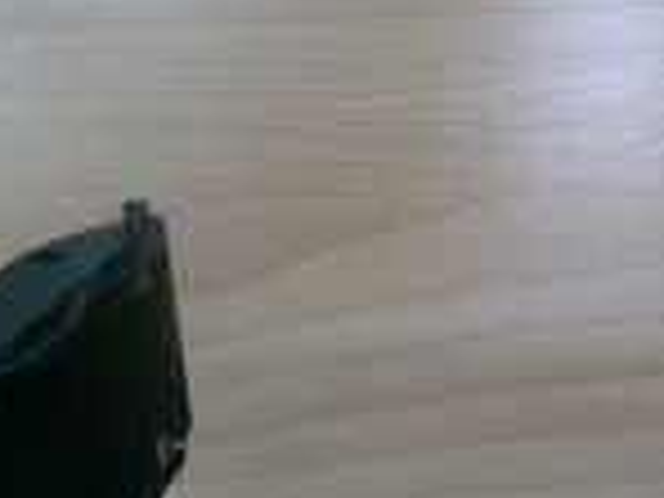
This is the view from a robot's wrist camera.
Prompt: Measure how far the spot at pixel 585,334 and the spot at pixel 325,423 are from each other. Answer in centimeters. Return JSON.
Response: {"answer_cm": 4.5}

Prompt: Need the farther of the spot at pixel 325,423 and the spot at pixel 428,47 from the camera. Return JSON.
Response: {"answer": "spot at pixel 428,47"}

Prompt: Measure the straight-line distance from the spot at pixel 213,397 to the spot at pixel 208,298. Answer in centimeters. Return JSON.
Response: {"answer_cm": 2.2}

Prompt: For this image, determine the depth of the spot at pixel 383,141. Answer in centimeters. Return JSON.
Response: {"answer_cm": 20.8}

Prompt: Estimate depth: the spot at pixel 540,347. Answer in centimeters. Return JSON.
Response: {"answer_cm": 16.2}

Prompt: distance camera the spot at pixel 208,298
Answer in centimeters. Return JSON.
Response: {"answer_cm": 18.3}

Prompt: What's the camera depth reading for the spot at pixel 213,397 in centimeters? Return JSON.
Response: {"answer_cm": 16.7}

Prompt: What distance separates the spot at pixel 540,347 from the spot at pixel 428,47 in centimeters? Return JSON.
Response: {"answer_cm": 9.5}

